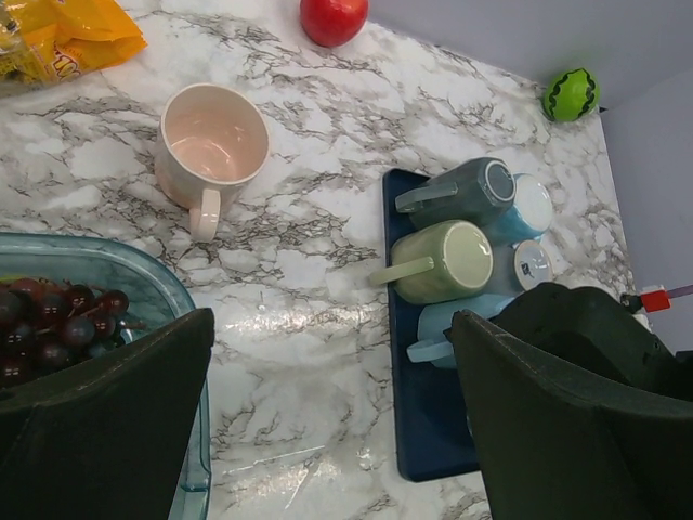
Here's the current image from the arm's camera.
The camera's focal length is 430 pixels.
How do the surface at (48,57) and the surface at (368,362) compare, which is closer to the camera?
The surface at (48,57) sits closer.
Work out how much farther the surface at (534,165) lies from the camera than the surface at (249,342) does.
About 28.3 cm further away.
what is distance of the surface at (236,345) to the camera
About 40.0 cm.
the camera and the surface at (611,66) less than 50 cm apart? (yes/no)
no
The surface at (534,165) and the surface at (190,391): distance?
Roughly 69.2 cm in a straight line.
